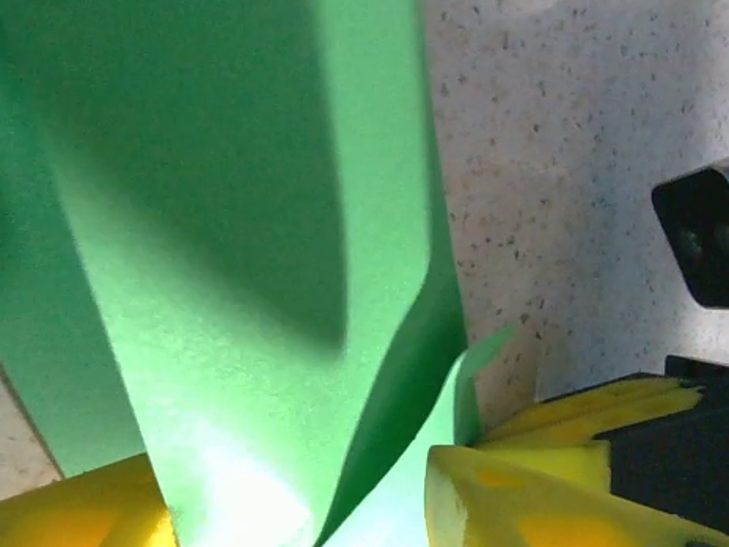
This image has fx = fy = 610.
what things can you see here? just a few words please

green sheets, yellow gripper fingers, black gripper parts, speckled surface

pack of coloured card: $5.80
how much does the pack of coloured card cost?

the pack of coloured card costs $5.80.

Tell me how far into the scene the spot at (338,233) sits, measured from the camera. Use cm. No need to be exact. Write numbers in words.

Twelve centimetres.

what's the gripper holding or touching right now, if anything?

it's touching a thin, bent green sheet that looks like paper.

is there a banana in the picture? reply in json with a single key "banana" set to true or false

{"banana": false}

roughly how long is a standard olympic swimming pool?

50 metres

